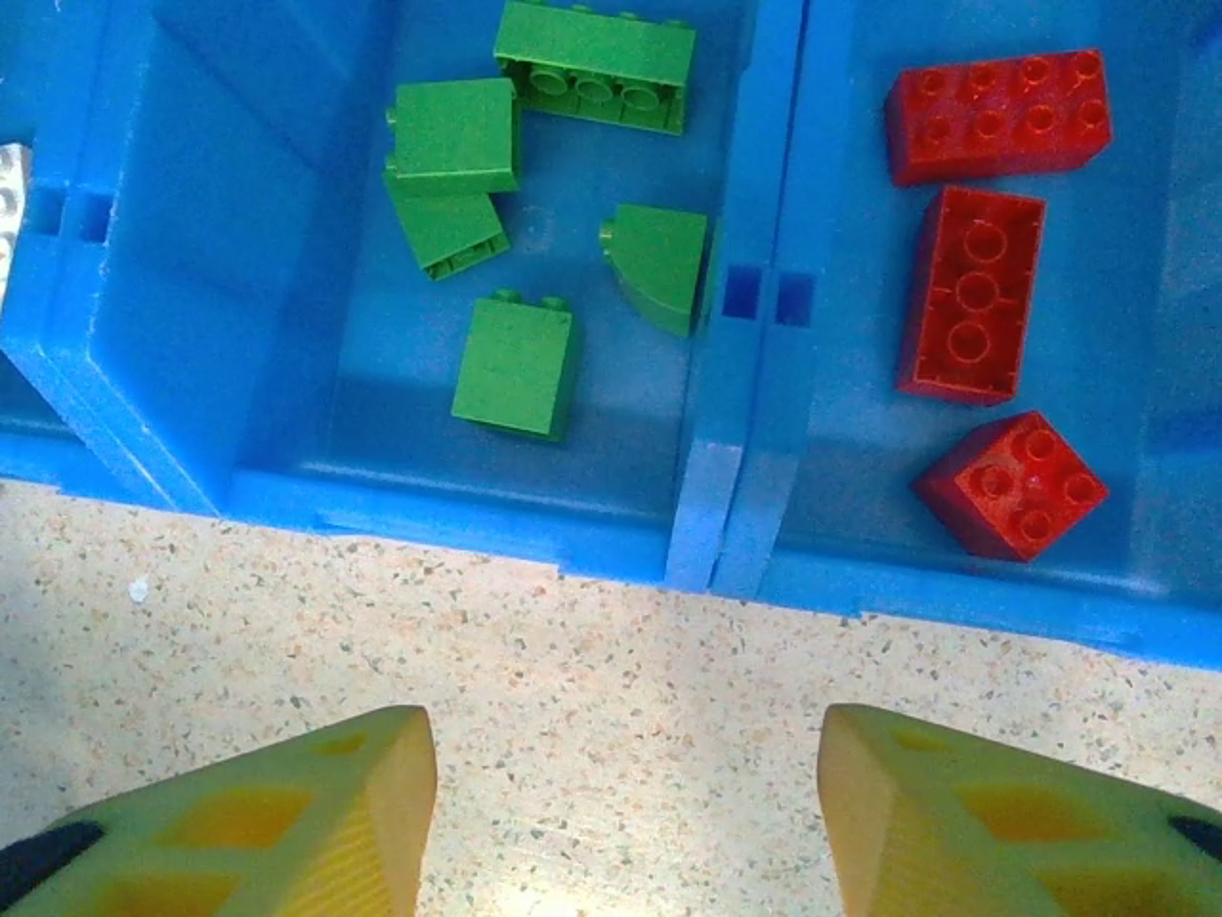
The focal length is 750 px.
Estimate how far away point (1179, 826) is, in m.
0.06
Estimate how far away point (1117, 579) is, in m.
0.24
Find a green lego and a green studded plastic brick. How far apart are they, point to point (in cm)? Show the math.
Green lego: at (575, 62), depth ~ 23.8 cm
Green studded plastic brick: at (455, 128), depth ~ 23.9 cm
Offset in the image plane ~ 4.4 cm
Depth offset = 23.9 - 23.8 = 0.1 cm
Total distance = sqrt(offset in the image plane**2 + depth offset**2) = sqrt(4.4**2 + 0.1**2) = 4.4 cm
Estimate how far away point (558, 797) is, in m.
0.26
